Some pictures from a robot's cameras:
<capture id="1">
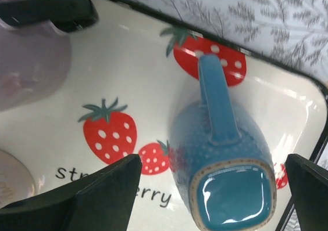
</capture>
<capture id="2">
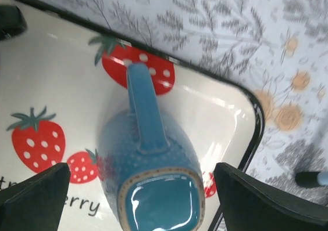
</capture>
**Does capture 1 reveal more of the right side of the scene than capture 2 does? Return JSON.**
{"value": "no"}

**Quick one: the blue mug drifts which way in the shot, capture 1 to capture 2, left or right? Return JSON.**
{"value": "left"}

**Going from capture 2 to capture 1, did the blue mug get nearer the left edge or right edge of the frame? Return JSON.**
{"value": "right edge"}

